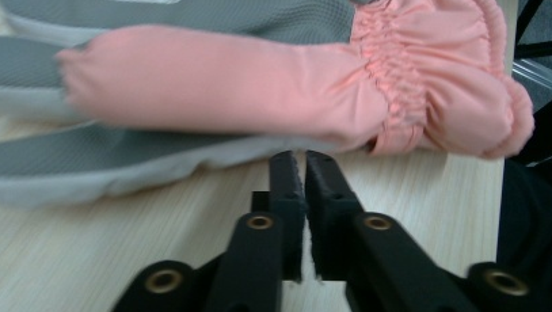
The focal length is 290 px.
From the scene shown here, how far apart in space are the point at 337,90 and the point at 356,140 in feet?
0.059

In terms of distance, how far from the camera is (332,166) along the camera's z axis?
95 mm

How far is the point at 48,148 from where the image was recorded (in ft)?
0.315

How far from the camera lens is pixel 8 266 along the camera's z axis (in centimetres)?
10.3

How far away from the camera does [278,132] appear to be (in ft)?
0.292

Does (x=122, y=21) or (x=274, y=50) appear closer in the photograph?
(x=274, y=50)

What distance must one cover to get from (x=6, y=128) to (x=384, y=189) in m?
0.167

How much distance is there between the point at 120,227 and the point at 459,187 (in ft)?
0.522

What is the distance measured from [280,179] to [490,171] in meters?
0.133

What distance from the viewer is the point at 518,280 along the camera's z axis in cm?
5.6

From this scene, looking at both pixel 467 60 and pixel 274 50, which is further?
pixel 467 60

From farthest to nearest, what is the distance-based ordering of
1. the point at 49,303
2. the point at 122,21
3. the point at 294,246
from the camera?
the point at 122,21 > the point at 49,303 > the point at 294,246

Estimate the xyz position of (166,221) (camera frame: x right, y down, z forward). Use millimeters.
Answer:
(-45, 27, 118)

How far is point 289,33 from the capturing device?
0.367 ft

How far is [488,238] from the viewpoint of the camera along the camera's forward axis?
14.3 centimetres

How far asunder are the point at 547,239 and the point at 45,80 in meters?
0.330

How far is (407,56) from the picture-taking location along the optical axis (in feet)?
0.396

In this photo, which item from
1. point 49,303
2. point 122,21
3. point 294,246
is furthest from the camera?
point 122,21

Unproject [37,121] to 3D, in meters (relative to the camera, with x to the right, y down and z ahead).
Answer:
(-0.101, -0.015, 0.122)

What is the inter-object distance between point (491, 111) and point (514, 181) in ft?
0.613

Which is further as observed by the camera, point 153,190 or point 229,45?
point 153,190

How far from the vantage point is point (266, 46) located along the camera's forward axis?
0.087 m

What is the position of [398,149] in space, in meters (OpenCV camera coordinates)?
(0.053, -0.003, 0.127)
